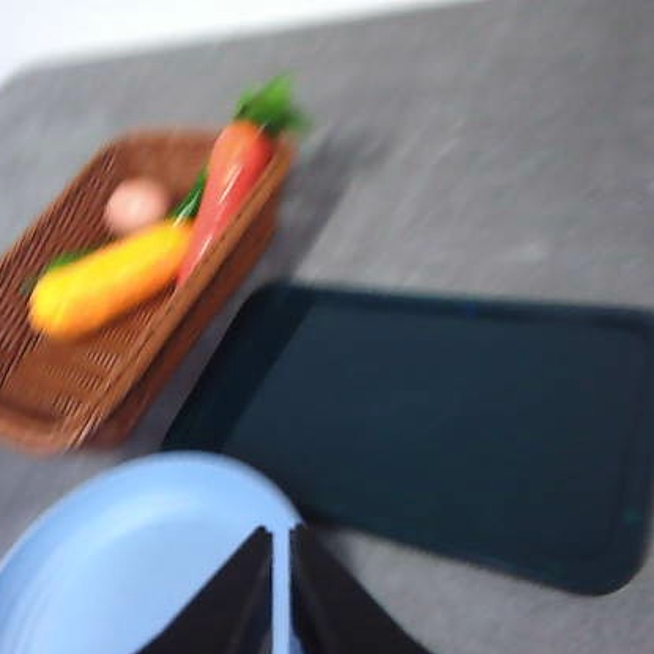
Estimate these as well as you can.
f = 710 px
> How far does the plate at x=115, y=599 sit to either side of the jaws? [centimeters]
Left 8.8 cm.
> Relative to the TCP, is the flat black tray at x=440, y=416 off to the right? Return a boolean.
True
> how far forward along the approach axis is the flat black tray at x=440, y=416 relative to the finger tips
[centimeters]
24.1 cm.
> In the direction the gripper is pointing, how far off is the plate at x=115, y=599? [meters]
0.213 m.
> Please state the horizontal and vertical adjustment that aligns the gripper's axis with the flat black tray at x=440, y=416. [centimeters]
Right 8.7 cm and down 8.5 cm.
